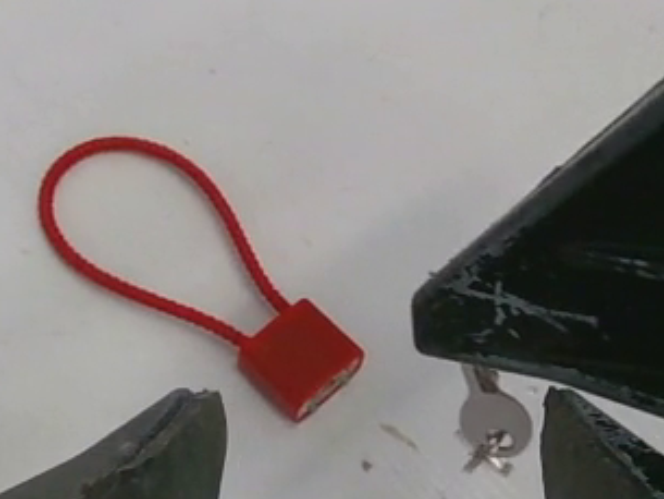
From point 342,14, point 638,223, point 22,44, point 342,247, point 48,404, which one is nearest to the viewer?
point 638,223

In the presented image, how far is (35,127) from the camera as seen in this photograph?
0.34 m

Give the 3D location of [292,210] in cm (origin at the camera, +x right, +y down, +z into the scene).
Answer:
(-1.5, -1.5, 34.2)

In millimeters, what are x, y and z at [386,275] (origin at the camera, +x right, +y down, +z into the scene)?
(21, 11, 333)

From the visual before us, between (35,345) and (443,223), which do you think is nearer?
(35,345)

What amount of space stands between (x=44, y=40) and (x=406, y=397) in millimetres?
210

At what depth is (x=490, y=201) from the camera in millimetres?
358

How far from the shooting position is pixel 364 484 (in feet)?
0.95

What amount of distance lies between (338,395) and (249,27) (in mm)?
174

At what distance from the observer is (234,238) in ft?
1.06

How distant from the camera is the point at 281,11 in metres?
0.39

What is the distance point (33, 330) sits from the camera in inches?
11.89

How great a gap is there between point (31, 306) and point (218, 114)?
11.0cm

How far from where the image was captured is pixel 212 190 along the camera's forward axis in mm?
334

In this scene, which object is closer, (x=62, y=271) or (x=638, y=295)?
(x=638, y=295)

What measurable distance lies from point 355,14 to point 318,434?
200 millimetres

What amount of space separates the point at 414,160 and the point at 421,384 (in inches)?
3.97

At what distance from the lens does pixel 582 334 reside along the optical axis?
140 mm

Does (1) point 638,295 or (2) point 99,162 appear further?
(2) point 99,162

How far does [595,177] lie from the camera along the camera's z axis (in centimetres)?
12.8

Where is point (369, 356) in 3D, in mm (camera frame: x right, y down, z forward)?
(14, 40, 315)

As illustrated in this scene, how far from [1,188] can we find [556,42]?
25.7cm

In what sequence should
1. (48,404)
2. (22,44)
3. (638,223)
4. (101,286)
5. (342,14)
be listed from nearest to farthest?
(638,223) < (48,404) < (101,286) < (22,44) < (342,14)
